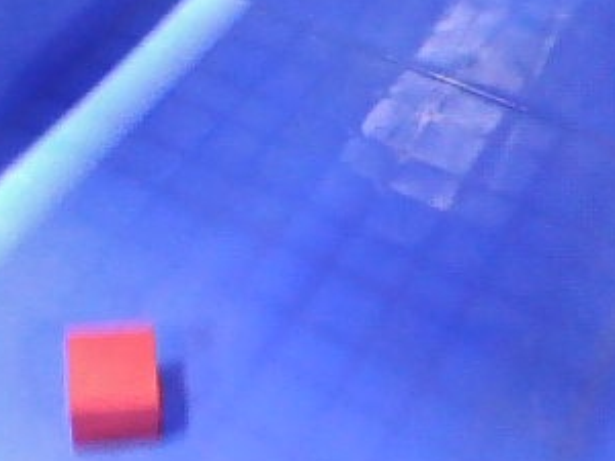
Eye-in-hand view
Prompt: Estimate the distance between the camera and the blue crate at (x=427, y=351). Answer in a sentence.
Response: In this image, the depth of the blue crate at (x=427, y=351) is roughly 45.3 cm.

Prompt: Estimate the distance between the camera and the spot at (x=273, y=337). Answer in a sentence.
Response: In this image, the depth of the spot at (x=273, y=337) is roughly 44.9 cm.

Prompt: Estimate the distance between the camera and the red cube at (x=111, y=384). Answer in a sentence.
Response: In this image, the depth of the red cube at (x=111, y=384) is roughly 38.9 cm.

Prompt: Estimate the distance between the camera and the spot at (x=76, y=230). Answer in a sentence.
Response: In this image, the depth of the spot at (x=76, y=230) is roughly 48.0 cm.

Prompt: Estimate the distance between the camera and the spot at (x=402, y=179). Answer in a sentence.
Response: In this image, the depth of the spot at (x=402, y=179) is roughly 52.5 cm.

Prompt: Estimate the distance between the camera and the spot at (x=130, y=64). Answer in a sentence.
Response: In this image, the depth of the spot at (x=130, y=64) is roughly 56.5 cm.

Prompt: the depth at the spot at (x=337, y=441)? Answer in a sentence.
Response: The estimated depth of the spot at (x=337, y=441) from the camera is 41.6 cm.

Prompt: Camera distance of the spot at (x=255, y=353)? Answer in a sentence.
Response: The spot at (x=255, y=353) lies at roughly 44.2 cm from the camera.

